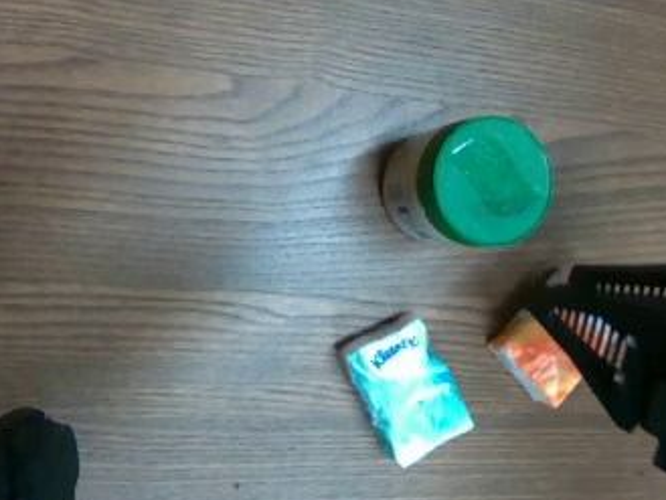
Prompt: Which sits closer to the camera, the point at 565,430 or the point at 17,462, in this frame?
Response: the point at 17,462

Prompt: Tell me: the point at 634,197 or the point at 213,264, which is nearer the camera?
Response: the point at 213,264

Prompt: Give me the range from the camera to the point at 343,205.
Response: about 39.2 cm

Prompt: What's the camera depth reading for the point at 383,274?
Response: about 39.9 cm

Prompt: distance from camera to the point at 505,482?
Response: about 42.4 cm

Prompt: How distant is the point at 505,482 from the point at 17,462?
Response: about 38.8 cm

